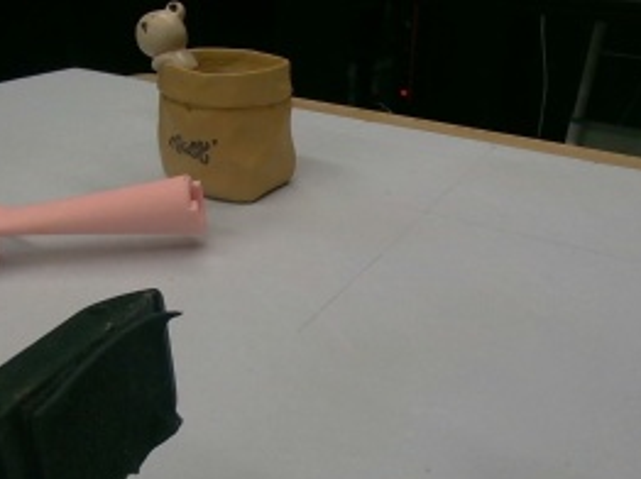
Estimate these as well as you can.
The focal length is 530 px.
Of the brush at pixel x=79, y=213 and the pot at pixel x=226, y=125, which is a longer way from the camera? It would be the pot.
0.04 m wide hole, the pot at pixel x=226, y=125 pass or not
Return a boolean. false
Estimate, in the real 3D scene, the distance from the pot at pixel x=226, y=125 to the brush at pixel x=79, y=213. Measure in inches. Somewhere around 3.6 in.
